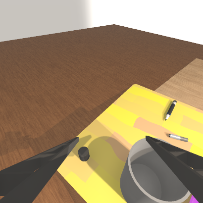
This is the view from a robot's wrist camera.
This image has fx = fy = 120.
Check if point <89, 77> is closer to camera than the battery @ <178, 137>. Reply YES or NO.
NO
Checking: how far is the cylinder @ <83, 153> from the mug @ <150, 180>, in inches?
5.8 inches
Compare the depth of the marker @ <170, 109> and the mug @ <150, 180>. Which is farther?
the marker
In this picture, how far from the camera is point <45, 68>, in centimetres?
225.4 centimetres
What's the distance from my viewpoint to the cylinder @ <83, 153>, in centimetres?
24.9 centimetres
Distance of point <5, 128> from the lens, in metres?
1.264 metres
